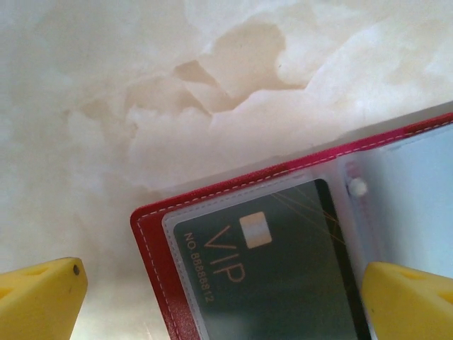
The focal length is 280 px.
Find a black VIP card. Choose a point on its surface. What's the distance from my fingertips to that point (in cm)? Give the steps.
Where the fingertips would meet: at (224, 274), depth: about 9.4 cm
Black VIP card: at (267, 265), depth: about 9.4 cm
Ahead = object depth - fingertip depth = 9.4 - 9.4 = 0.0 cm
Right of the fingertips: about 1.5 cm
Down from the fingertips: about -0.3 cm
Straight-line distance = sqrt(ahead^2 + right^2 + down^2) = sqrt(0.0^2 + 1.5^2 + (-0.3)^2) = 1.5 cm
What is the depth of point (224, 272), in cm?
9.4
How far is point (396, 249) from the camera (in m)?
0.101
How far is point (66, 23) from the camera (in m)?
0.097
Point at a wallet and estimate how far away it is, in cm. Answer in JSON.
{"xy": [260, 254], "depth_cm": 9.4}
